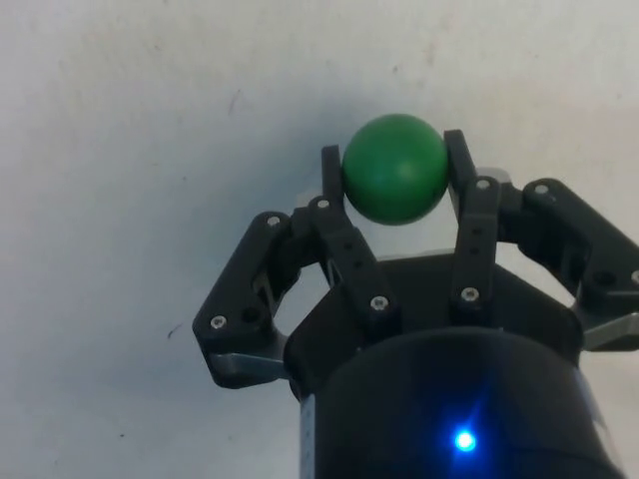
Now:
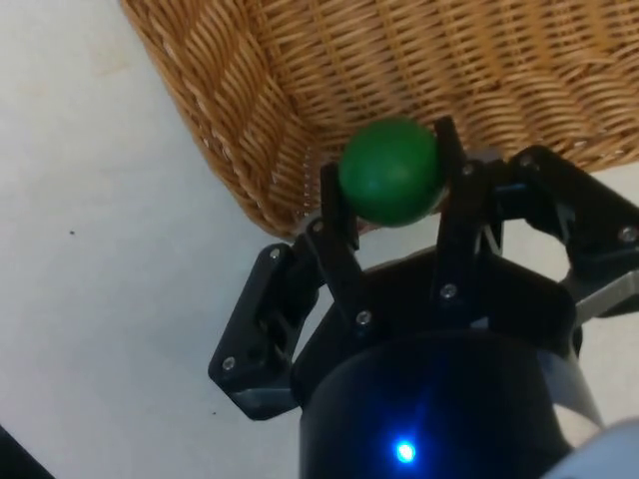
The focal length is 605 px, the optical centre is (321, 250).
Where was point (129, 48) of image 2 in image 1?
out of view
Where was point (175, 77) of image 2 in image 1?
out of view
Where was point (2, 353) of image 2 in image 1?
out of view
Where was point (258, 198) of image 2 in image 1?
out of view
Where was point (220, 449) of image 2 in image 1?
out of view
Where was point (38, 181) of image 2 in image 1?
out of view
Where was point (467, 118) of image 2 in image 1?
out of view
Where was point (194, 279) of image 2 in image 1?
out of view
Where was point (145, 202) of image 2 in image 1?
out of view
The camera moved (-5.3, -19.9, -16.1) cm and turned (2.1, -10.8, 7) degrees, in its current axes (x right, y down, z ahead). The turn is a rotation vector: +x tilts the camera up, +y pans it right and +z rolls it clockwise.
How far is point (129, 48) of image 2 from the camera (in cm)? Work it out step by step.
Same point in image 1: out of view, so can't triangulate
Estimated depth ≈ 30.7 cm
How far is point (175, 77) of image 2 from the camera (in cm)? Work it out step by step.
Same point in image 1: out of view, so can't triangulate
Estimated depth ≈ 25.8 cm
